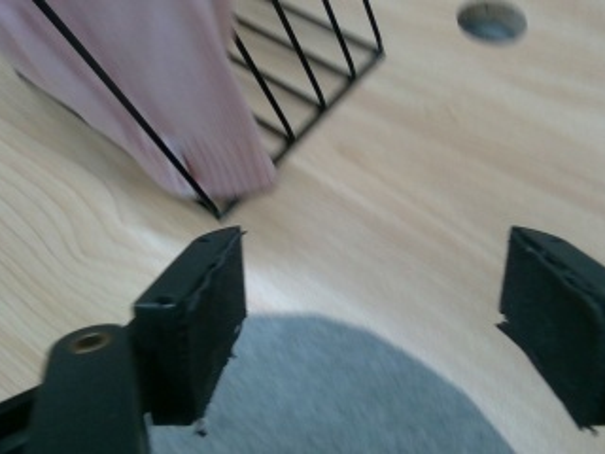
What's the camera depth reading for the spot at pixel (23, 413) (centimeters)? 6.5 cm
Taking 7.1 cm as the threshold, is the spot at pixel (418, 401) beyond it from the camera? Yes
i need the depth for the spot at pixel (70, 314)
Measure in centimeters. 21.1 cm
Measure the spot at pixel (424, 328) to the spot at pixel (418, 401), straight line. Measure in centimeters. 3.3 cm
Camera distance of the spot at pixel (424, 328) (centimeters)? 18.9 cm
